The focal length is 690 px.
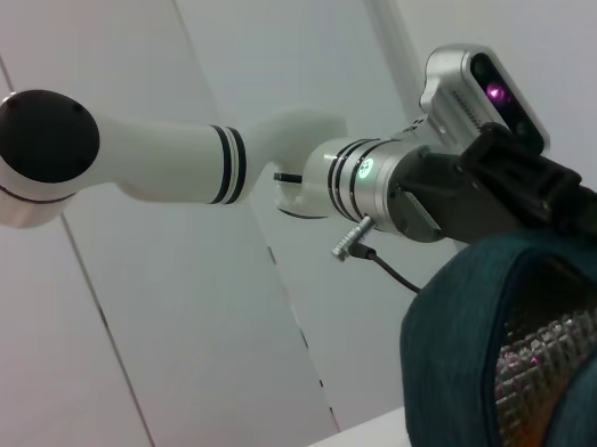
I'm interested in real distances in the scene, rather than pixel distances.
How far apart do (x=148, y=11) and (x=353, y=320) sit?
0.758m

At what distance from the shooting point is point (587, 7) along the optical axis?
76.7 cm

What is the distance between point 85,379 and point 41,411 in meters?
0.104

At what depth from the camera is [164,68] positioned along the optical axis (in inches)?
56.57

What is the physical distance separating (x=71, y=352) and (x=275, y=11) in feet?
2.670

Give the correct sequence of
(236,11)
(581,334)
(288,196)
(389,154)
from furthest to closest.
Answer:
(236,11) > (288,196) > (389,154) > (581,334)

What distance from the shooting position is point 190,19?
1.424 m

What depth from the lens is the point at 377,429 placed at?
0.712m

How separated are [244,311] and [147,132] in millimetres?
1018

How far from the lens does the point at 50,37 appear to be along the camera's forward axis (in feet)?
4.754

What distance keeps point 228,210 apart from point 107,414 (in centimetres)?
48.9

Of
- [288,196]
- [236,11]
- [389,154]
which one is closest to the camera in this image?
[389,154]

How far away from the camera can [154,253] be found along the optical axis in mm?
1461

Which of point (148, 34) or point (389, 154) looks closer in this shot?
point (389, 154)

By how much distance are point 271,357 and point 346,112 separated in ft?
1.738

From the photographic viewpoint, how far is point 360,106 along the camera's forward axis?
1.381m

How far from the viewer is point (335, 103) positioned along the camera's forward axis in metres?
1.389

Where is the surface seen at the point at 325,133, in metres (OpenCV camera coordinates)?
(0.020, -0.067, 0.512)

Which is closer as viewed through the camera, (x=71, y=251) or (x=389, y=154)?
(x=389, y=154)

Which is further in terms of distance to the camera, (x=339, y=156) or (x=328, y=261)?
(x=328, y=261)

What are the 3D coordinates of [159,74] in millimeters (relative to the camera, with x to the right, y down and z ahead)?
(-286, -307, 1439)

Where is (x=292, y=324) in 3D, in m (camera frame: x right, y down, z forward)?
(-0.012, 0.211, 1.436)

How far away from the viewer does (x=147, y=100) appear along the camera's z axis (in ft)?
4.738
